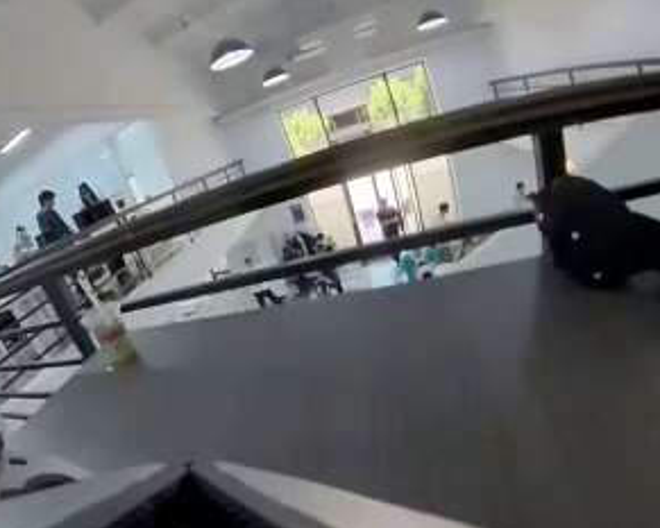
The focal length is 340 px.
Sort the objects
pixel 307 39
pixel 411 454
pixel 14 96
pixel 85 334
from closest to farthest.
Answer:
pixel 411 454 < pixel 85 334 < pixel 14 96 < pixel 307 39

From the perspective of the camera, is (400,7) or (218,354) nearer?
(218,354)

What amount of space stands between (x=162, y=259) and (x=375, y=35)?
555.4 centimetres

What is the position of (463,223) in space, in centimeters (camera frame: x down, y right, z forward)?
(-9.0, 29.6, 80.2)

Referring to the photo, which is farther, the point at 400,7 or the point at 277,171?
the point at 400,7

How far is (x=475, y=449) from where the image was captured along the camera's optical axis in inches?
12.98

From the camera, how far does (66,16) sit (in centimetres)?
298.2

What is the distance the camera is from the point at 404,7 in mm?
5818

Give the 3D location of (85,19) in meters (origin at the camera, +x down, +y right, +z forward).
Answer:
(-3.442, -2.888, 3.305)

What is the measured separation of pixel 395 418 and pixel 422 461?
0.218 feet

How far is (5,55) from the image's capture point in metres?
2.109

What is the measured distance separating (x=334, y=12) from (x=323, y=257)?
6623 mm

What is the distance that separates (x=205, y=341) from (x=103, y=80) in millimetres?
4634

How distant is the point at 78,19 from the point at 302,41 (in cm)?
397.5

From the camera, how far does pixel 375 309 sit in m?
0.638

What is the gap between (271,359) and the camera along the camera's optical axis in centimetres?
55.6

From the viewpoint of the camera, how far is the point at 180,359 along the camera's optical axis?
61.3 cm

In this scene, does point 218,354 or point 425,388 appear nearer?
point 425,388

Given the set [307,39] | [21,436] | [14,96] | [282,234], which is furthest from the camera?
[282,234]

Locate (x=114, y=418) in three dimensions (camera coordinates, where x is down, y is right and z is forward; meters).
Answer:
(0.263, -0.344, 0.460)

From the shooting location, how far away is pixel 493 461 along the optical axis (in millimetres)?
312

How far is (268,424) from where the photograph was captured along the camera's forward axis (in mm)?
413

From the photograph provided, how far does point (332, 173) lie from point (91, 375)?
2.265ft
